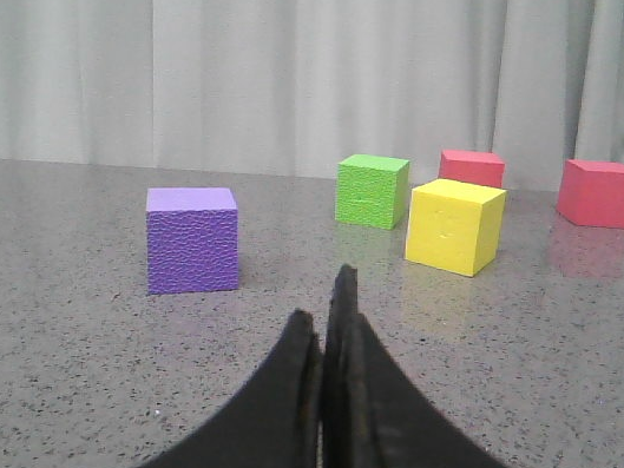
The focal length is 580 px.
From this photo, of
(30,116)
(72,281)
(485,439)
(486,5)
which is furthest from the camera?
(30,116)

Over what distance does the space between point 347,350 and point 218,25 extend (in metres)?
0.686

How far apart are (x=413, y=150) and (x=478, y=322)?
40.8 centimetres

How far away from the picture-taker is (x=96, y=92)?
743 mm

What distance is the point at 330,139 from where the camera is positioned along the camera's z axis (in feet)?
2.477

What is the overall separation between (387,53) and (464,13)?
0.342ft

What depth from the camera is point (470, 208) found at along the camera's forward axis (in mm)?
444

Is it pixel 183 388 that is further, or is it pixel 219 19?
pixel 219 19

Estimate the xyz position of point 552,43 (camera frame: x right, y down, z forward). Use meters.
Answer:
(0.294, -0.233, 0.696)

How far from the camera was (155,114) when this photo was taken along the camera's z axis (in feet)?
2.454

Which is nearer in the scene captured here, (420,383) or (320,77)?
(420,383)

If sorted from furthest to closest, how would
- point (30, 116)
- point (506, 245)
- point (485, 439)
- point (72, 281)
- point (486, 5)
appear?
point (30, 116) → point (486, 5) → point (506, 245) → point (72, 281) → point (485, 439)

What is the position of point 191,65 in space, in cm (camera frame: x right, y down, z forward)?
(-15.0, -21.1, 72.8)

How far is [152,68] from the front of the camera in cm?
73.4

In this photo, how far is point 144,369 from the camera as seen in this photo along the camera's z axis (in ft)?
1.031

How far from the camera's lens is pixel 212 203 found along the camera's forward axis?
1.331ft

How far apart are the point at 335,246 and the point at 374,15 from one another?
13.75 inches

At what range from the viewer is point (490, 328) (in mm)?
377

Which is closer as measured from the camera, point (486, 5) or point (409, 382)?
point (409, 382)

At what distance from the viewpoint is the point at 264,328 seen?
0.362m

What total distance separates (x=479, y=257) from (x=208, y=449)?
1.376 ft

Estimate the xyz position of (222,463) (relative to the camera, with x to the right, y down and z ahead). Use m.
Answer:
(-0.010, 0.025, 0.065)
